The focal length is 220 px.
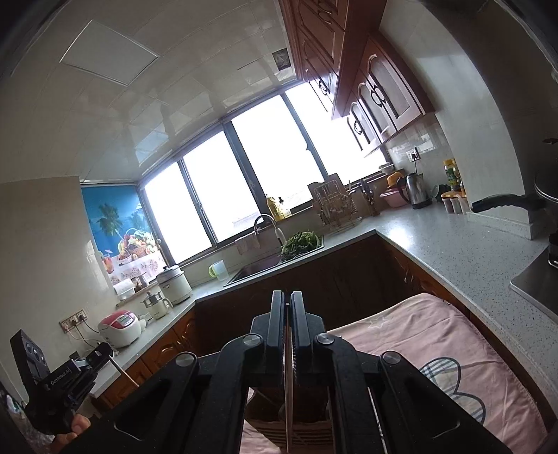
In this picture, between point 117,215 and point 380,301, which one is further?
point 117,215

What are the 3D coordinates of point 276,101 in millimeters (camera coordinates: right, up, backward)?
(-36, 1305, -1983)

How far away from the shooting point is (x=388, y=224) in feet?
3.88

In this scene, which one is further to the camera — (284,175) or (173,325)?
(284,175)

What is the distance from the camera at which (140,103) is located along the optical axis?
3.785 ft

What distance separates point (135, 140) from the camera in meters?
1.56

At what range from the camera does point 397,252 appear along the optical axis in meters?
0.92

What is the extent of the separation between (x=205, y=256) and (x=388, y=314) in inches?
76.30

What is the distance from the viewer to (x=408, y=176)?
3.915 ft

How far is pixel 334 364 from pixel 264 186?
83.42 inches

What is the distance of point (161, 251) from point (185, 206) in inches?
25.12

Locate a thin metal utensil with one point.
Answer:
[288,397]

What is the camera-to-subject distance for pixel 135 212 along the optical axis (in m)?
2.14

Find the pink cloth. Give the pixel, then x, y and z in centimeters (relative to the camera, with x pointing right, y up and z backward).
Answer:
(420,344), at (30.9, -25.1, -34.5)

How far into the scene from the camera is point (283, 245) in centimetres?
175.2

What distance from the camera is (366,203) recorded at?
5.274ft

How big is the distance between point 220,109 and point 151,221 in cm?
153.6

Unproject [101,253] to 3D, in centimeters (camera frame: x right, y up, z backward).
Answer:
(-164.6, -21.2, -149.2)

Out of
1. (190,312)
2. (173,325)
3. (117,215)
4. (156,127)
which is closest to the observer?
(173,325)
